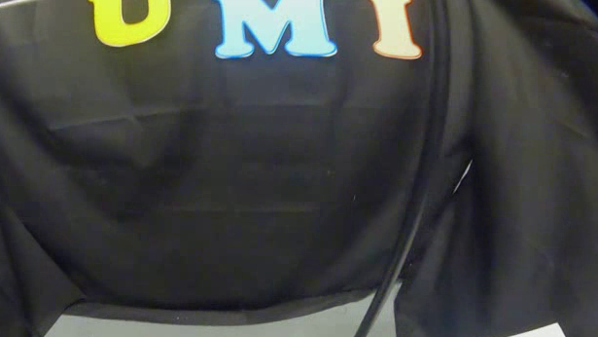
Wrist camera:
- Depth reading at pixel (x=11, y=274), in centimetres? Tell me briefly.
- 66.8cm from the camera.
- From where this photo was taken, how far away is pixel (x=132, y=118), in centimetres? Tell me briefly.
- 79.7cm.
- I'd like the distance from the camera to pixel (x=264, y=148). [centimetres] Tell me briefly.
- That's 91.2cm.
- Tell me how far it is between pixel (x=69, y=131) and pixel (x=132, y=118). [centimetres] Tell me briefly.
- I'd say 20.9cm.
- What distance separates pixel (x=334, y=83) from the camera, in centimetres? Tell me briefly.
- That's 89.7cm.
